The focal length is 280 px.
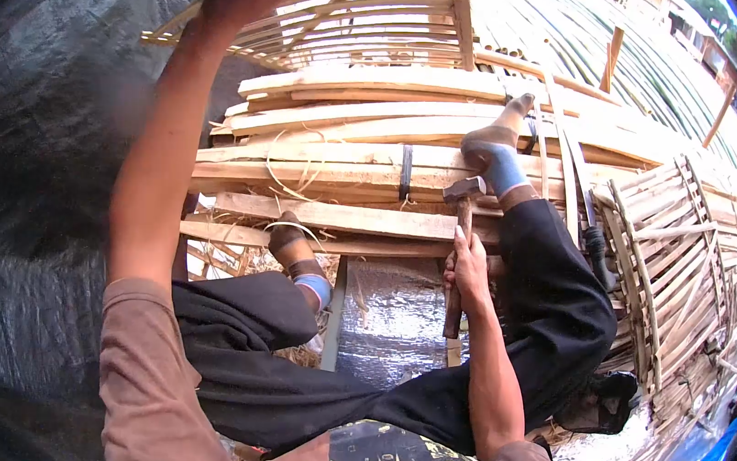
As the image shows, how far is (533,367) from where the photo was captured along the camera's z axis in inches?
12.92

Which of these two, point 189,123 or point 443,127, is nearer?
point 189,123

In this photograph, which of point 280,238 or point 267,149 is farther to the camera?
point 267,149

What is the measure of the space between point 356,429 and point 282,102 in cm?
83.3

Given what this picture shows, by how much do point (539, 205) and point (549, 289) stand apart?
0.15 m

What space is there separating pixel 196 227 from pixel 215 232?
0.06m

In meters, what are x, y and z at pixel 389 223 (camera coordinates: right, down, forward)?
(0.044, -0.014, 0.589)

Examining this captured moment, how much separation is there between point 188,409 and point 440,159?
1.984 ft

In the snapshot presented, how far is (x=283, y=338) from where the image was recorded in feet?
1.27

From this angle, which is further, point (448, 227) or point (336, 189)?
point (336, 189)

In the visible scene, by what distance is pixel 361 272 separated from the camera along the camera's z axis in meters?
0.66

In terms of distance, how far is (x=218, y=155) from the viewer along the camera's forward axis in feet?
2.23

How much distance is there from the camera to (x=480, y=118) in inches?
23.70

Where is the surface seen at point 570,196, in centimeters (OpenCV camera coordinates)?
(44.4, -7.2, 49.7)

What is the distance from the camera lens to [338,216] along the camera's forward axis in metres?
0.60

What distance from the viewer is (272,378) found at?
30.7 centimetres

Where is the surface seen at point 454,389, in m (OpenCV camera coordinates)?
(0.161, 0.290, 0.437)

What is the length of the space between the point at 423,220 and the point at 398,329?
24.7 cm

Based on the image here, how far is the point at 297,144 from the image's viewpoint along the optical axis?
0.66 metres

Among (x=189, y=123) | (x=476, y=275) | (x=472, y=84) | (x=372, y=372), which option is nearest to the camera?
(x=189, y=123)

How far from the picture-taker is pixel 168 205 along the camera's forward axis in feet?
0.62

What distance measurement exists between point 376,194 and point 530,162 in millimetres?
359

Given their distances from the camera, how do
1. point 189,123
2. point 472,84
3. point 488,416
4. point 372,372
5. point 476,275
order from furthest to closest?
point 472,84
point 372,372
point 476,275
point 488,416
point 189,123
